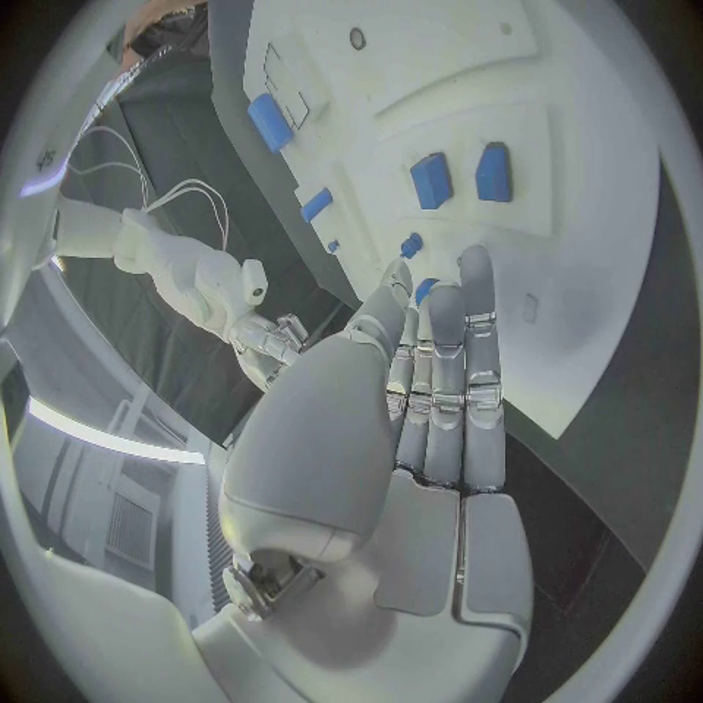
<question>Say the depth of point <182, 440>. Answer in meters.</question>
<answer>Point <182, 440> sits about 1.824 m away.</answer>
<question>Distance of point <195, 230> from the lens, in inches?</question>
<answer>Looks like 32.1 in.</answer>
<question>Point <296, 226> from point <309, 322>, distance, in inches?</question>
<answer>That's roughly 36.5 in.</answer>
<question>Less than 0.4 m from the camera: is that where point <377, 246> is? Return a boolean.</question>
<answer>True</answer>
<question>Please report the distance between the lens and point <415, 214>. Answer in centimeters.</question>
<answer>About 13.7 cm.</answer>
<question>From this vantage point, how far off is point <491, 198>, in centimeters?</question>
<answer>Close to 6.6 cm.</answer>
